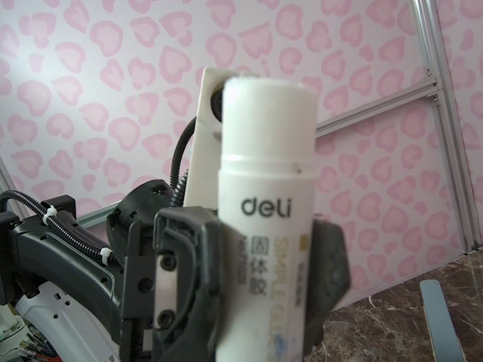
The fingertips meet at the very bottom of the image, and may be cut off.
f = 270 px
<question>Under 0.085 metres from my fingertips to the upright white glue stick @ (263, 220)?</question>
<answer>Yes</answer>
